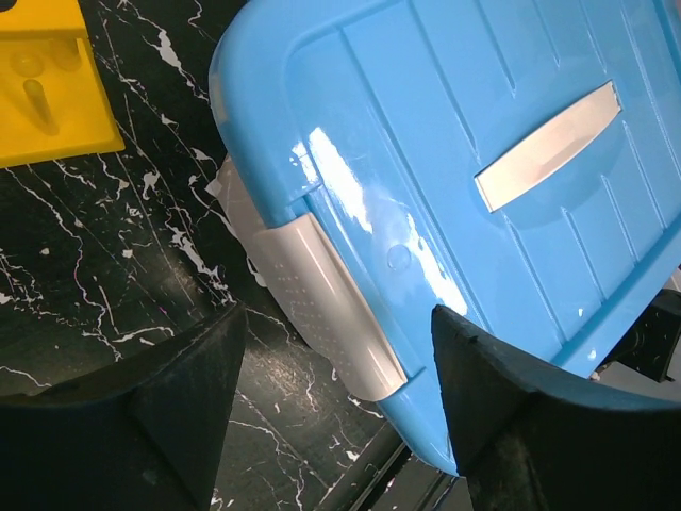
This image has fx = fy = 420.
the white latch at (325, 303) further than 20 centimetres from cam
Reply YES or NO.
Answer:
NO.
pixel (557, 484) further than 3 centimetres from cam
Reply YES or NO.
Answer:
YES.
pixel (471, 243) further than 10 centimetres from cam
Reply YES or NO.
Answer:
YES.
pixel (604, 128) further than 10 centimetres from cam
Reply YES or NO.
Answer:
YES.
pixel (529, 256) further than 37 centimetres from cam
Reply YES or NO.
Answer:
NO.
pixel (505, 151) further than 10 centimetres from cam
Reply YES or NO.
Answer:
YES.
